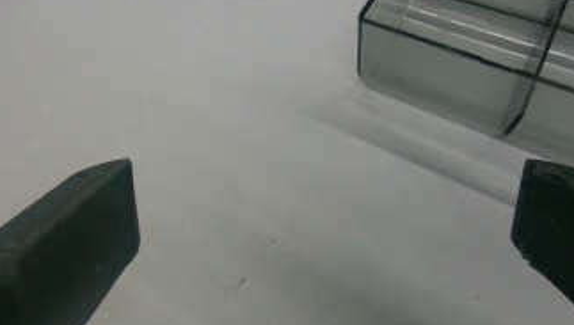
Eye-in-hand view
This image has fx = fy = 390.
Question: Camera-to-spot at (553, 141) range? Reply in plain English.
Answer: The distance from the camera to the spot at (553, 141) comes out to 141 mm.

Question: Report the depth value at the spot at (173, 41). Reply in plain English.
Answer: The estimated depth of the spot at (173, 41) from the camera is 201 mm.

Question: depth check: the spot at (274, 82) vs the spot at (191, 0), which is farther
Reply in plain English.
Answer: For the spot at (274, 82) versus the spot at (191, 0), the deeper object is the spot at (191, 0).

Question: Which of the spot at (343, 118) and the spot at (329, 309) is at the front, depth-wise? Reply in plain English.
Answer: Comparing the spot at (343, 118) with the spot at (329, 309), the nearer to the camera is the spot at (329, 309).

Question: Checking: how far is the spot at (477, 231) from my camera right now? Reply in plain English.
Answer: Looking through the camera, the spot at (477, 231) is about 139 mm away.

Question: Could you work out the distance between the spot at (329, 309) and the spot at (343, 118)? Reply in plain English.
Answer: The real-world distance between the spot at (329, 309) and the spot at (343, 118) is approximately 77 mm.

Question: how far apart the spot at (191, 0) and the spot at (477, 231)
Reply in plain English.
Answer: A straight line from the spot at (191, 0) to the spot at (477, 231) would be 184 mm long.

